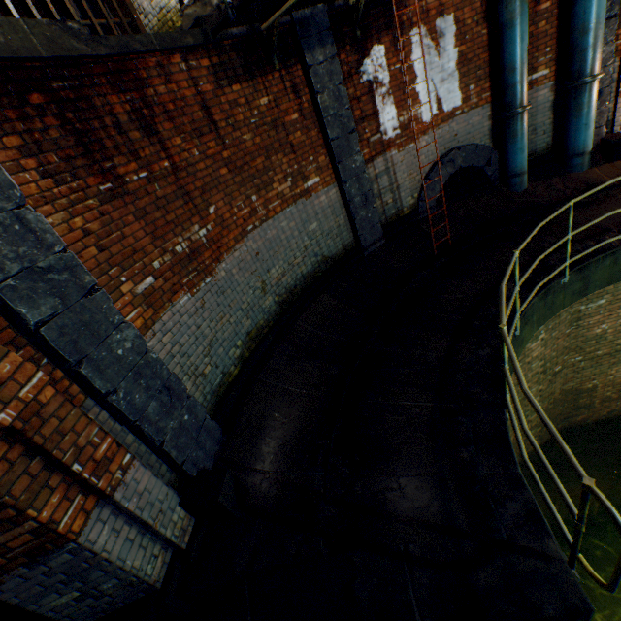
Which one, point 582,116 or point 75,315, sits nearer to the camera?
point 75,315

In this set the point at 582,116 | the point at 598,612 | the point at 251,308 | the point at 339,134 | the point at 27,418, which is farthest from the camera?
the point at 598,612

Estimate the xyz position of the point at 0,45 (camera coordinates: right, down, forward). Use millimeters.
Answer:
(-2490, -2132, 2494)

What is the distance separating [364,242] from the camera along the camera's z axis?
270 inches

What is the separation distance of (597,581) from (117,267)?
15.4ft

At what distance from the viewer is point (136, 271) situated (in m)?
3.43

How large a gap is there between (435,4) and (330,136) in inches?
127

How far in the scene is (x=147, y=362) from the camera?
3.16m

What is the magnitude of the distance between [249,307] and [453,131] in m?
6.09

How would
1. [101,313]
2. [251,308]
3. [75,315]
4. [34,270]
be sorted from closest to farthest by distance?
[34,270], [75,315], [101,313], [251,308]

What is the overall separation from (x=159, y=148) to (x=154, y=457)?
357 centimetres

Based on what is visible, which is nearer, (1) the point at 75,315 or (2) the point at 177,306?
(1) the point at 75,315

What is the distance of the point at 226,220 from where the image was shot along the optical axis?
467 centimetres

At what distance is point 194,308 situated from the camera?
4.12 meters

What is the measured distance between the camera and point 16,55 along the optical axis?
258 cm

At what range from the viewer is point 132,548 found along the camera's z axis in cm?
280

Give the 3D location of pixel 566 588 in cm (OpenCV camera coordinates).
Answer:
(193, 210, 235)

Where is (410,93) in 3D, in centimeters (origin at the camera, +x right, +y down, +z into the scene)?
(207, -447, 639)

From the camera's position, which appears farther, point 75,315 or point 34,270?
point 75,315

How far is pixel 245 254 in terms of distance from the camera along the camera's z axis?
4.97m

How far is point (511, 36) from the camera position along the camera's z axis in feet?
19.1

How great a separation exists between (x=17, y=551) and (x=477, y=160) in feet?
30.8

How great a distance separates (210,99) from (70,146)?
84.8 inches
